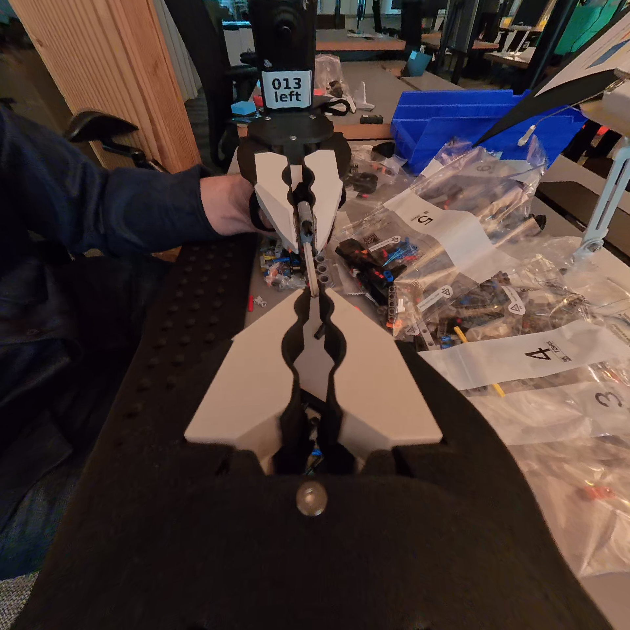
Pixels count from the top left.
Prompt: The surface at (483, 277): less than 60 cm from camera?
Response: Yes

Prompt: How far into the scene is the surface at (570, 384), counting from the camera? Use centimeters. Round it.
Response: About 22 cm

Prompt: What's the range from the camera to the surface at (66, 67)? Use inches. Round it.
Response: About 19 in

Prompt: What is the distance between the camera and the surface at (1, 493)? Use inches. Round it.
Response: About 11 in

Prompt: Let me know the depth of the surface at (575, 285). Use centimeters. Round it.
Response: About 30 cm

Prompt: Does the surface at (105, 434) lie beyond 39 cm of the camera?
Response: No

